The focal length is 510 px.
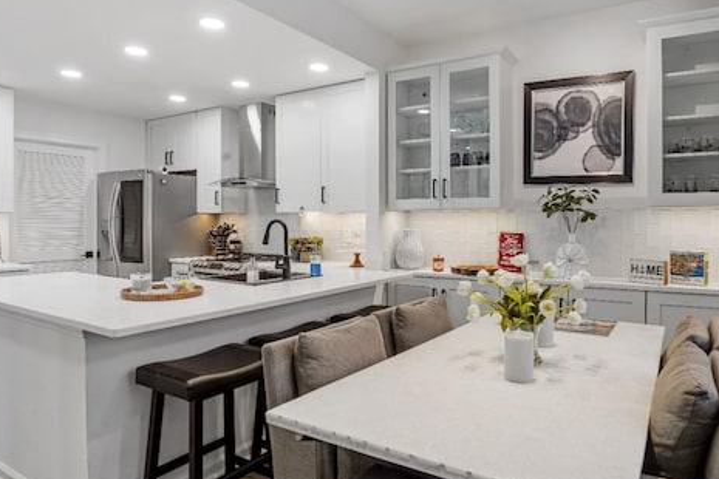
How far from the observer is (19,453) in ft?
8.58

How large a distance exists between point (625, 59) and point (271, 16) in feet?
8.23

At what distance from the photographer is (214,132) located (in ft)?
18.2

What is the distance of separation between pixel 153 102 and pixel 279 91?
147 centimetres

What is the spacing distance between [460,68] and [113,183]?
3771 mm

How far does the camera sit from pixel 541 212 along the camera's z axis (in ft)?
12.8

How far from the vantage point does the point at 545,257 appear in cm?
392

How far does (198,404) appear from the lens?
2131 millimetres

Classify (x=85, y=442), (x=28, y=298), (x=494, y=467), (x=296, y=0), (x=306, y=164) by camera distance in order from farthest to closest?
(x=306, y=164), (x=296, y=0), (x=28, y=298), (x=85, y=442), (x=494, y=467)

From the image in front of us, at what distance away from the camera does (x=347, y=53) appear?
3.75m

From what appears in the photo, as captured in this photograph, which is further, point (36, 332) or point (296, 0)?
point (296, 0)

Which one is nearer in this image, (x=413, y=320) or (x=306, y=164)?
(x=413, y=320)

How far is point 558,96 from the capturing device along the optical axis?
375 centimetres

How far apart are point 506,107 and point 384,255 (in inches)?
62.0

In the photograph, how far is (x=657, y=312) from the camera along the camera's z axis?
313 cm

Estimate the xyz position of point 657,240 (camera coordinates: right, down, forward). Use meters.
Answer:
(2.14, 0.00, 3.50)

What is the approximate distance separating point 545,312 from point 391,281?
2298mm

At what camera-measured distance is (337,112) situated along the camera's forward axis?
4545 mm

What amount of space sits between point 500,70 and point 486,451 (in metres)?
3.20

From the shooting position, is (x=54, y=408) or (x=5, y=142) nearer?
(x=54, y=408)

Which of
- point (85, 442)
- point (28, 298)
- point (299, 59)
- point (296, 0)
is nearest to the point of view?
point (85, 442)

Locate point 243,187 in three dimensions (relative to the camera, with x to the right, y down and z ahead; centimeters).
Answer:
(-122, -56, 551)

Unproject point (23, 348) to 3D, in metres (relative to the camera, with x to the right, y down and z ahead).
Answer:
(-1.57, 0.50, 2.54)
